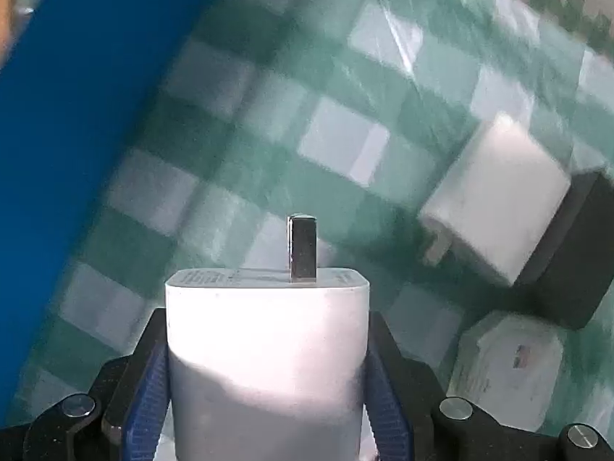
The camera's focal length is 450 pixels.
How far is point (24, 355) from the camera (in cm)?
19.0
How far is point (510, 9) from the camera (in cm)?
20.3
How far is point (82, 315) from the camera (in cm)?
19.8
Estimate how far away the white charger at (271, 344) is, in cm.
10.5
